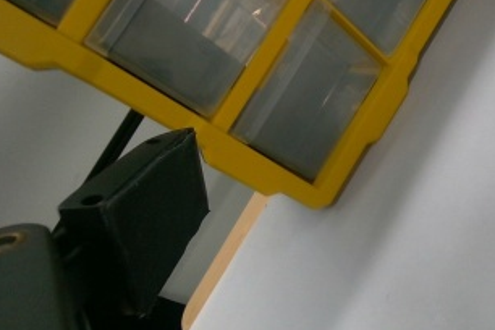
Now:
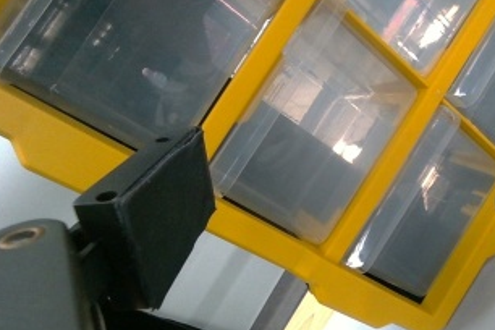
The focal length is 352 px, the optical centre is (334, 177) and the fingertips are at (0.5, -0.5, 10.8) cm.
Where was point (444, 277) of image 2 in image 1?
[330, 161]
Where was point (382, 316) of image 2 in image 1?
[270, 184]
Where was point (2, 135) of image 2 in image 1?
out of view
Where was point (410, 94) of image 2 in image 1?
out of view
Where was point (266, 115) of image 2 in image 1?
out of view
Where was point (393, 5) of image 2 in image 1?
out of view
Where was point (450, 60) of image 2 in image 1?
out of view
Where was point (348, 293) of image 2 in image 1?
[234, 158]
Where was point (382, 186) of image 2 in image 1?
[262, 66]
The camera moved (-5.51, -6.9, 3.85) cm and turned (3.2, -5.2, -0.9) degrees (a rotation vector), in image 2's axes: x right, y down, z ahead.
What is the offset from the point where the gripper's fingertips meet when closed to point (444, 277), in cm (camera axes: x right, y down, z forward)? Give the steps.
In image 1: (330, 161)
Lens distortion: small
Without the rotation = (330, 161) rotated by (-3.2, 5.2, 0.9) degrees = (362, 181)
Shift in y = 181 − 277 = -96 px
Pixels from centre = 181 − 177 = 4 px
Depth = (focal length × move down − pixels from centre × move ahead) / shift = (352 × (-6.9) − 4 × 3.85) / (-96) = (-2428.8 − 15.4) / (-96) = -2444.2 / (-96) = 25.5 cm
Right of the camera = (x − centre x) × depth / focal length = (444 − 334) × 25.5 / 352 = 8.0 cm
Down from the camera = (y − centre y) × depth / focal length = (277 − 177) × 25.5 / 352 = 7.2 cm
Offset = (right, down, depth) − fingertips = (8.0, 7.2, 25.5) − (0.5, -0.5, 10.8) = (7.5, 7.7, 14.7) cm
Between the fingers? no
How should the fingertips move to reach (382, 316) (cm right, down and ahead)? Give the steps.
In image 1: (270, 184)
Lens distortion: small
Without the rotation = (270, 184) rotated by (-3.2, 5.2, 0.9) degrees = (302, 203)
Shift in y = 203 − 316 = -113 px
Pixels from centre = 203 − 177 = 26 px
Depth = (focal length × move down − pixels from centre × move ahead) / shift = (352 × (-6.9) − 26 × 3.85) / (-113) = (-2428.8 − 100.1) / (-113) = -2528.9 / (-113) = 22.4 cm
Right of the camera = (x − centre x) × depth / focal length = (382 − 334) × 22.4 / 352 = 3.1 cm
Down from the camera = (y − centre y) × depth / focal length = (316 − 177) × 22.4 / 352 = 8.8 cm
Offset = (right, down, depth) − fingertips = (3.1, 8.8, 22.4) − (0.5, -0.5, 10.8) = (2.6, 9.3, 11.6) cm
Between the fingers? no
